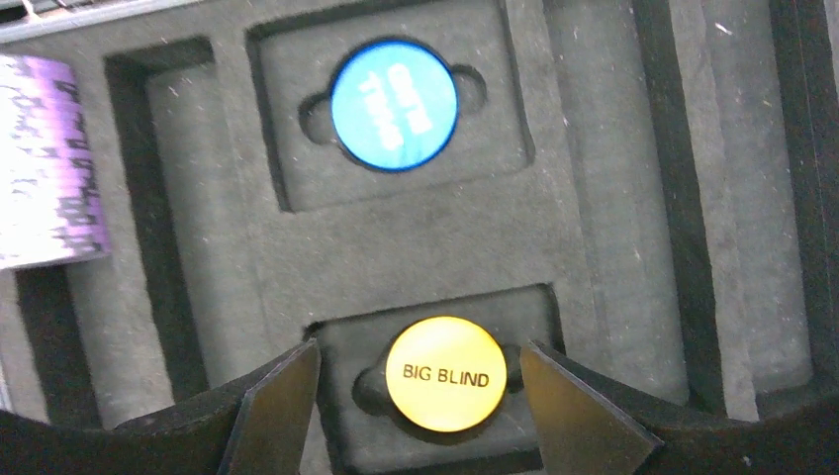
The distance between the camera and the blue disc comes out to 165mm.
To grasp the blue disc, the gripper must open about 48mm.
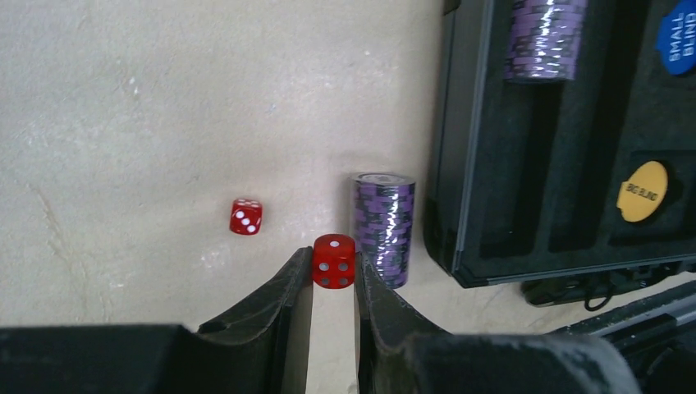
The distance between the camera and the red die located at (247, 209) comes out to 204mm.
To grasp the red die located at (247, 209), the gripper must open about 16mm.
